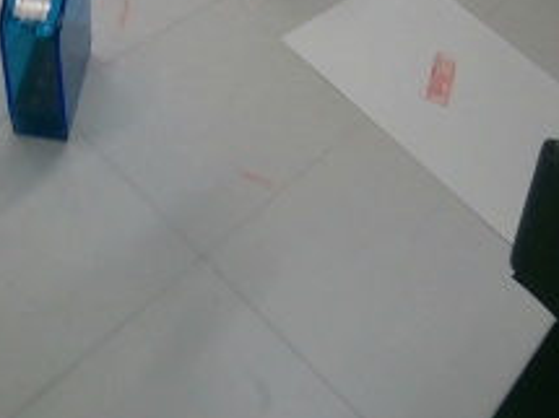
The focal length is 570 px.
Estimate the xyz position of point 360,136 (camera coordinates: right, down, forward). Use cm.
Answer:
(3.4, -3.1, 25.2)

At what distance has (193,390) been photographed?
0.581 ft

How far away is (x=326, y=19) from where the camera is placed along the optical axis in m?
0.28

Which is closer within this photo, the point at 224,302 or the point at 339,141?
the point at 224,302

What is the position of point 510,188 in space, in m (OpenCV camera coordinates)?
(0.099, -0.009, 0.262)

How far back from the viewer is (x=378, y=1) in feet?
0.99

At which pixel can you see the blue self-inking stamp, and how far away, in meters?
(42, 40), 0.166 meters

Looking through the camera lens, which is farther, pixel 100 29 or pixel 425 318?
pixel 100 29

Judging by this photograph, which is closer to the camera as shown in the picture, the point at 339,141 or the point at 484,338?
the point at 484,338

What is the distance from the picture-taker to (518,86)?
298 mm

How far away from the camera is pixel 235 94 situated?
0.24 metres

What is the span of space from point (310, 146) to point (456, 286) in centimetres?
7.9

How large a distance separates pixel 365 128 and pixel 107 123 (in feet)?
0.36

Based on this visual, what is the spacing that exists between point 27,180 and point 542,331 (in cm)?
20.1

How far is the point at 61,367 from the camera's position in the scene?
167mm

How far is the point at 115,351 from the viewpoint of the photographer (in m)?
0.17

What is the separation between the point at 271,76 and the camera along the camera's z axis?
0.834 feet

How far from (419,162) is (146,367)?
0.480 feet
